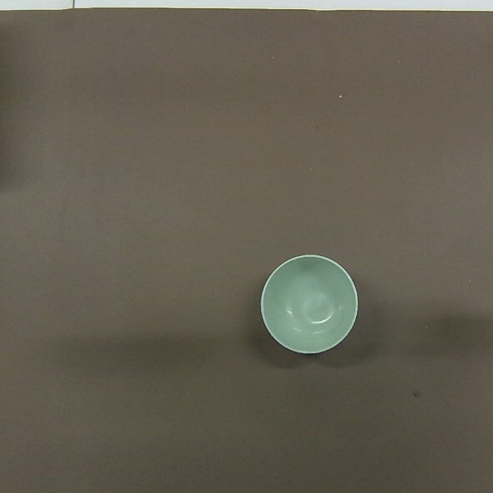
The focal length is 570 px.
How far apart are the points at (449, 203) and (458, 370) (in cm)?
25.2
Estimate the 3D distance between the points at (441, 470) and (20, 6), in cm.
96.3
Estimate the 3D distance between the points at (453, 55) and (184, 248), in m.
0.513
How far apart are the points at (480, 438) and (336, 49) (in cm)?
62.7
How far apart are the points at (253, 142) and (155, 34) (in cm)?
23.2
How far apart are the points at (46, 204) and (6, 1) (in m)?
0.342
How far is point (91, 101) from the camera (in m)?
0.884
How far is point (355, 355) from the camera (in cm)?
84.3
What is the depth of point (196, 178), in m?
0.877
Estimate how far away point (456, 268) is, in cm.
85.2
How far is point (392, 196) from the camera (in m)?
0.870
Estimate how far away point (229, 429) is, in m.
0.832
